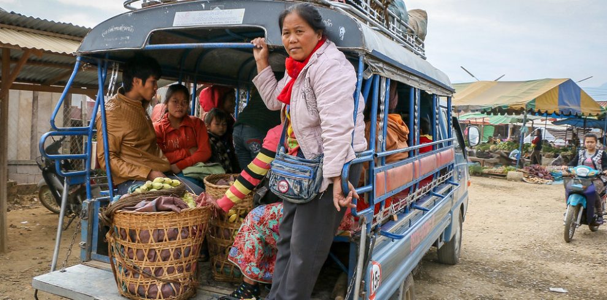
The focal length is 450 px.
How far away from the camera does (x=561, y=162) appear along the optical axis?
60.4 feet

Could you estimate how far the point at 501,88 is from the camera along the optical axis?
61.8ft

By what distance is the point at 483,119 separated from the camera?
3281cm

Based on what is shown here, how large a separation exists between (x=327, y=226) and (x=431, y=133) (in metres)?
2.71

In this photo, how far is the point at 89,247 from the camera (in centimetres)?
330

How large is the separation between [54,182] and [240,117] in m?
4.55

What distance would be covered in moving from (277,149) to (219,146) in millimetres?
2337

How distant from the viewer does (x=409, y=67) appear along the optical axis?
3215 mm

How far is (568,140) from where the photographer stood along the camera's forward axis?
25.4m

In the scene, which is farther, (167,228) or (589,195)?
(589,195)

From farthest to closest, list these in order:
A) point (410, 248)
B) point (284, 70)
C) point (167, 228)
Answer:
point (284, 70) → point (410, 248) → point (167, 228)

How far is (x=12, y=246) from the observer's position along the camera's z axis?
6203mm

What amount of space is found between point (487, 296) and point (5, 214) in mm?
6047

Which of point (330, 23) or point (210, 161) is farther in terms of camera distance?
point (210, 161)

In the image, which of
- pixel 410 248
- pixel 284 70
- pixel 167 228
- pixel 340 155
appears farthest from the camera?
pixel 284 70

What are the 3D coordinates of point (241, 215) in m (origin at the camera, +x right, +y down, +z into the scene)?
(-0.42, 0.44, 3.07)

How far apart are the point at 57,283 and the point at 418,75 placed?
9.41 feet

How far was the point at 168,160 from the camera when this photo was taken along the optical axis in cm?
418

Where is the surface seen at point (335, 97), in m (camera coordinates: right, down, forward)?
(0.15, -0.25, 2.16)

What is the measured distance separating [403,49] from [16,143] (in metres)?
9.01

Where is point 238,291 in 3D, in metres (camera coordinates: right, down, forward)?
(-0.39, 0.85, 2.74)

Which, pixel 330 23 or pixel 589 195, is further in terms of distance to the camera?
pixel 589 195

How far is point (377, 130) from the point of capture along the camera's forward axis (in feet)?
9.83
